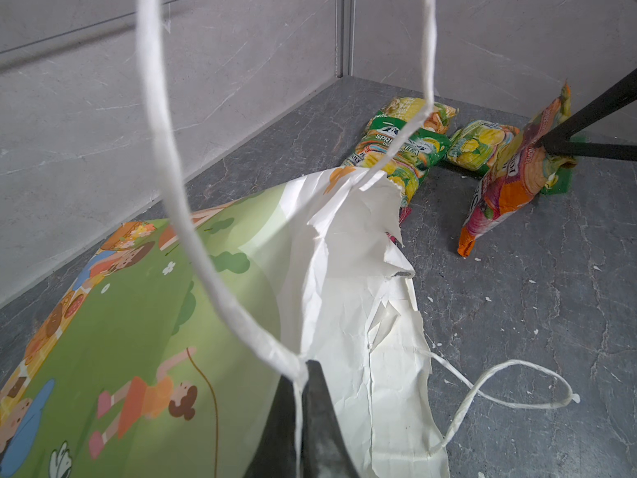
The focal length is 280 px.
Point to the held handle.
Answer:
(163,162)

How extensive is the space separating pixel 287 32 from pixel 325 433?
66.8 centimetres

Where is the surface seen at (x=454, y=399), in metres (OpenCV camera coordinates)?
(0.122, 0.135, 0.265)

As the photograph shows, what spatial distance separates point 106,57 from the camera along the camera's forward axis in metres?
0.34

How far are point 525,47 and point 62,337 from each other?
772mm

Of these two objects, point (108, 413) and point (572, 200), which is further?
point (572, 200)

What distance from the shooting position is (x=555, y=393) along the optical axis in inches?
10.48

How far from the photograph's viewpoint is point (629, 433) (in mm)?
248

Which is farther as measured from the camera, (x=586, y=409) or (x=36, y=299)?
(x=36, y=299)

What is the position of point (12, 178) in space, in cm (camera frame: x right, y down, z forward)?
(-37.8, -6.9, 31.5)

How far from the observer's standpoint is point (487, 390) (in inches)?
10.58

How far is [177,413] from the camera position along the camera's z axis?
0.378ft

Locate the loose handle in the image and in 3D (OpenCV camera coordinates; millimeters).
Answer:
(506, 384), at (172, 124, 271)

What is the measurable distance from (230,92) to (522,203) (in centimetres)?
48.8

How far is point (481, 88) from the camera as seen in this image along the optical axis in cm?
61.3

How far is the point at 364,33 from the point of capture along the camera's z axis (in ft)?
2.23

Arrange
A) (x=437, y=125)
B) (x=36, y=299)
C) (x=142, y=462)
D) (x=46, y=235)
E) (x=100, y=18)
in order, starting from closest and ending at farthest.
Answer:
(x=142, y=462), (x=100, y=18), (x=36, y=299), (x=46, y=235), (x=437, y=125)

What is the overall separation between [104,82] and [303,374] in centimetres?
45.5

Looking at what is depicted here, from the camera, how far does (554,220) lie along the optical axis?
38.7 cm
